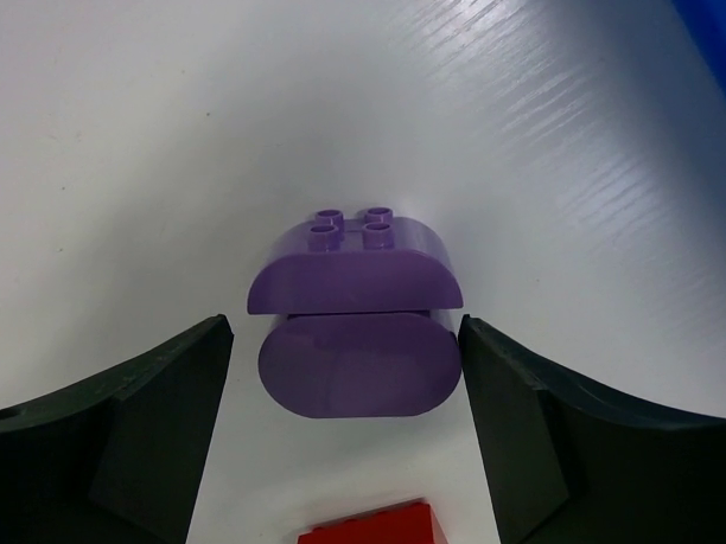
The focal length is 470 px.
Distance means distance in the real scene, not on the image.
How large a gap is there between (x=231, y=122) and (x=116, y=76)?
1.47 inches

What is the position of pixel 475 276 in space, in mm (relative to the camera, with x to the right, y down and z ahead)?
(39, 2, 163)

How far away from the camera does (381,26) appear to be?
134 millimetres

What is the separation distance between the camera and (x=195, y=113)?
146 mm

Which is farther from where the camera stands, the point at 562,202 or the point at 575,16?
the point at 562,202

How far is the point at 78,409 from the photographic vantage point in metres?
0.078

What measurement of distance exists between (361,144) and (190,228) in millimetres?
66

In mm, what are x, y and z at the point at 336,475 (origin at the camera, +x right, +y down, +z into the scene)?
(-12, 89, 202)

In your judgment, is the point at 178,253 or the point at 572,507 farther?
the point at 178,253

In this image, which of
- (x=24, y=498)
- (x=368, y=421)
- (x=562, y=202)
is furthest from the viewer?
(x=368, y=421)

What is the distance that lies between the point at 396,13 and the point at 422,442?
0.519 feet

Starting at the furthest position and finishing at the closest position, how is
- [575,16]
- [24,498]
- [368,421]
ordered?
[368,421], [575,16], [24,498]

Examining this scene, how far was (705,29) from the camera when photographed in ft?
0.403

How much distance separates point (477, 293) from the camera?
0.543 ft

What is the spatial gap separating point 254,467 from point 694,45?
21.9cm

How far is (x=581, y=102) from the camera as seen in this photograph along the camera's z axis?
0.140 m

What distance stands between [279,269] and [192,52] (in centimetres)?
7.1

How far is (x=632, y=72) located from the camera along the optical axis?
13.6cm

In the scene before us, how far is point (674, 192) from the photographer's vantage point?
0.149 m

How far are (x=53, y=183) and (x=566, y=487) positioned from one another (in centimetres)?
17.3

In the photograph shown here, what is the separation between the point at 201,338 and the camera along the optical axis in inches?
4.98

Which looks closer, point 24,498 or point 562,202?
point 24,498

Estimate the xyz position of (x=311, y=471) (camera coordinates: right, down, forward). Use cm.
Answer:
(-2.2, 8.7, 20.2)
